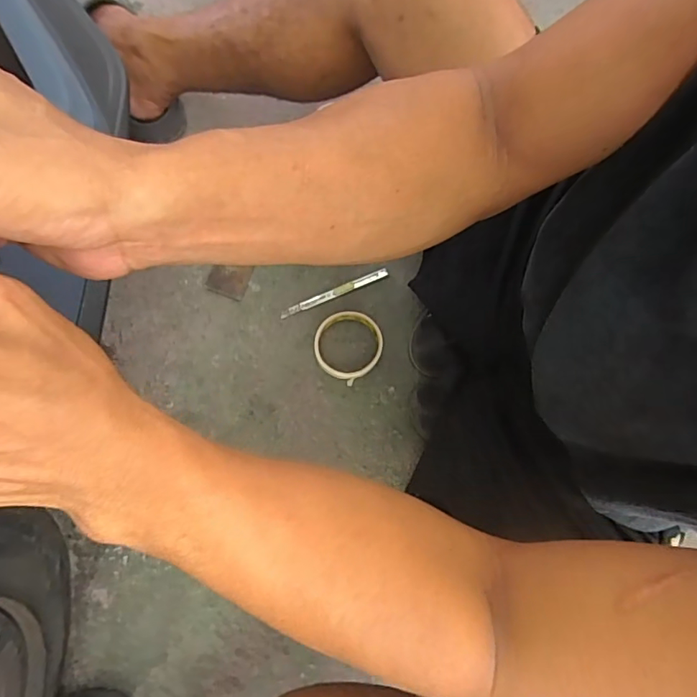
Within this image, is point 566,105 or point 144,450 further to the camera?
point 566,105

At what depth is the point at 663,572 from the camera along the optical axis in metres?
0.21

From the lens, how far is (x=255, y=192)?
9.16 inches

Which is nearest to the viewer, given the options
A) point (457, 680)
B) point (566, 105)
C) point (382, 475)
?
point (457, 680)

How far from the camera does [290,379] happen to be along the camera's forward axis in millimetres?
638

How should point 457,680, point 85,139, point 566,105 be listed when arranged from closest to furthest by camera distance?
point 85,139, point 457,680, point 566,105

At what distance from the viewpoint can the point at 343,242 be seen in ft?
0.91

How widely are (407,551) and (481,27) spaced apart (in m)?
0.47

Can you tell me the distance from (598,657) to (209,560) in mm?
163

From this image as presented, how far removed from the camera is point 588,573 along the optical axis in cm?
22.8

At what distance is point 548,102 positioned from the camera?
0.26 metres

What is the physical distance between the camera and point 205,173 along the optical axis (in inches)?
8.49

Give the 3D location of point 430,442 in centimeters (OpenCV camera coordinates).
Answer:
(9.7, 11.1, 59.4)

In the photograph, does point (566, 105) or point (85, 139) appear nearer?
point (85, 139)

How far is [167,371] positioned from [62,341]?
462mm

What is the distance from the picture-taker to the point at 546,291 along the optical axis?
15.53 inches

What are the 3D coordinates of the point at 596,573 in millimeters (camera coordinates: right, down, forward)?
(111, 101, 227)

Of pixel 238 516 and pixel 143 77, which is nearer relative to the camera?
pixel 238 516

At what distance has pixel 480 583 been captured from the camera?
251mm

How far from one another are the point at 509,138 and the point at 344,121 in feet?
0.32

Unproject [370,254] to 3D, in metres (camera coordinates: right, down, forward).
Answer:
(0.013, -0.055, 0.297)

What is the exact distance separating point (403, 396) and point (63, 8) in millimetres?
559

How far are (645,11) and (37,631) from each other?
0.57 metres
